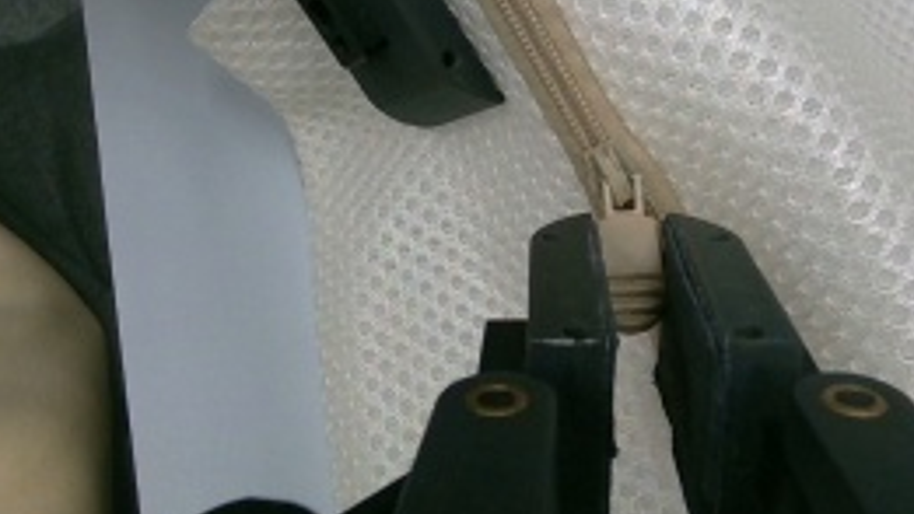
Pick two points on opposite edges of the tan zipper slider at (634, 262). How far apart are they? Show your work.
Physical size: about 1.6 cm
Edges: (625, 205), (646, 330)
Size in the image = sqrt((646 - 625)^2 + (330 - 205)^2) = 127 px
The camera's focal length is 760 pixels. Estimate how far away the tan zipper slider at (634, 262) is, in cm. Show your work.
Depth = focal length * physical size / size in the image = 760 * 1.6 / 127 = 9.6 cm
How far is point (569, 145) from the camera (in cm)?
10.1
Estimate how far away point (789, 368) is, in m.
0.072
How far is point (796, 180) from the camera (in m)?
0.114
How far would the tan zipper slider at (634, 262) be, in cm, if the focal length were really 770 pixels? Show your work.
Depth = focal length * physical size / size in the image = 770 * 1.6 / 127 = 9.7 cm
